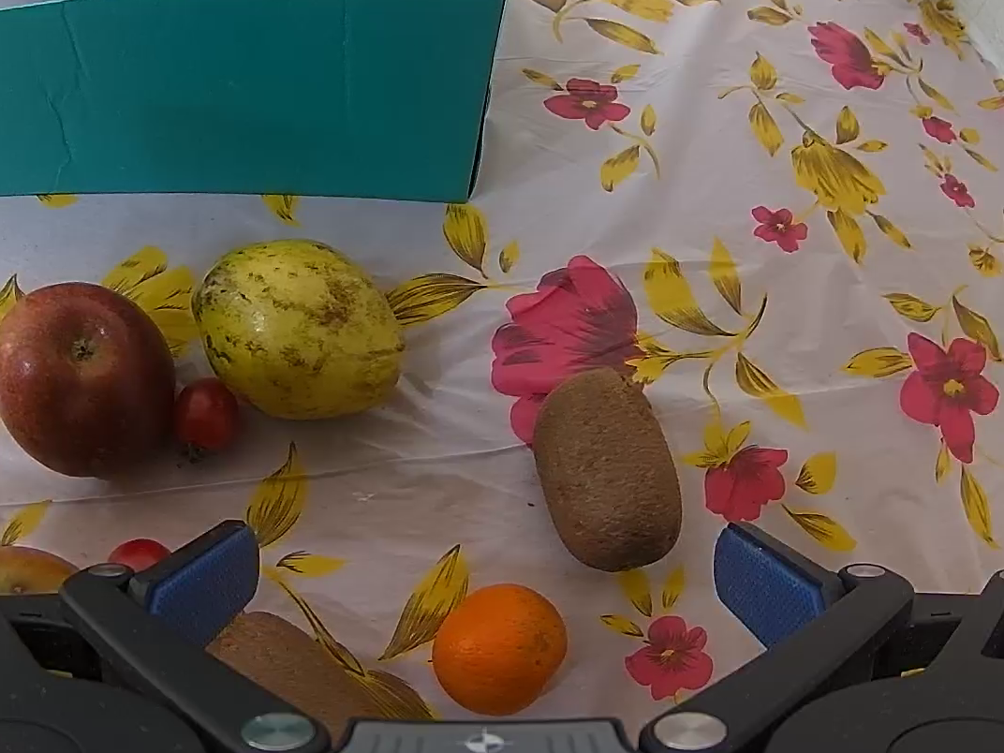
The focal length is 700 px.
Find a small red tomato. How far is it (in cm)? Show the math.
Pixel: (205, 421)
Edges: (206, 377), (206, 450)
Size in the image = 450 - 377 = 73 px
Actual size ≈ 2.5 cm
Depth = focal length * actual size / size in the image = 700 * 2.5 / 73 = 24.0 cm
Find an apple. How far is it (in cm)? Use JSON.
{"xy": [81, 366], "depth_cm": 19.3}
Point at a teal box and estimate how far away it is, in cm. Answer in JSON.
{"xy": [252, 3], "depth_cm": 20.2}
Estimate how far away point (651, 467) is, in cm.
21.9
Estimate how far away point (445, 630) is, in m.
0.198
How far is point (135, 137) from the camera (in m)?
0.251
